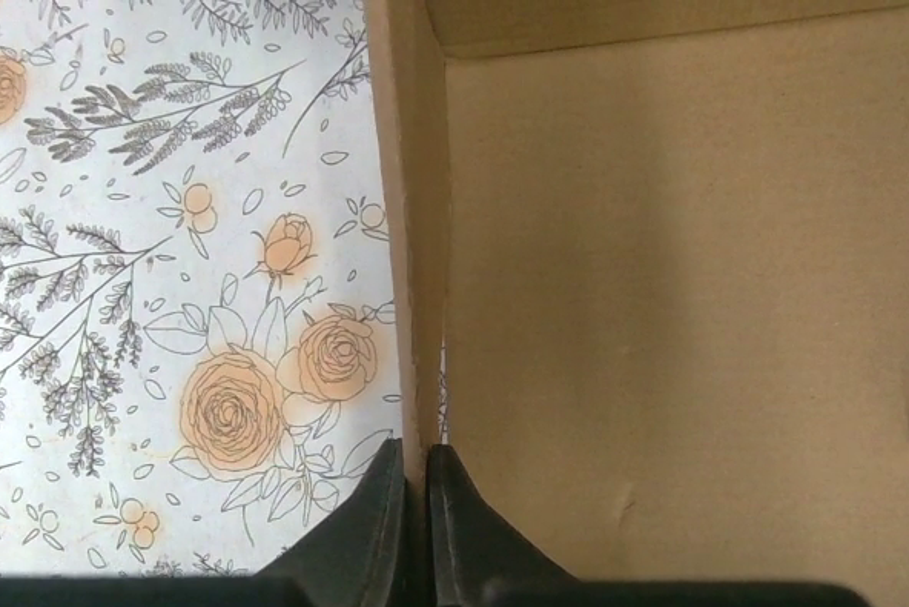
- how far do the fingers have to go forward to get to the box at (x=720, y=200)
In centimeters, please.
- About 4.8 cm along the axis.
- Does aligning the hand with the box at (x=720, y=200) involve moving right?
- yep
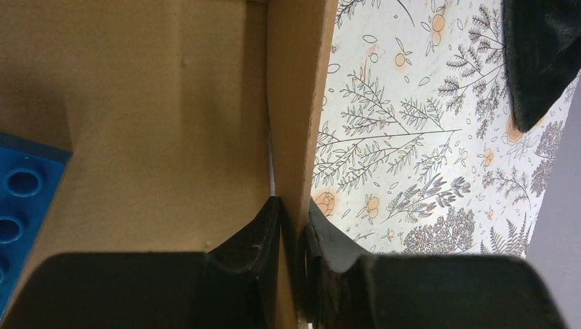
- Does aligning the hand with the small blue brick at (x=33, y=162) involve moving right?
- nope
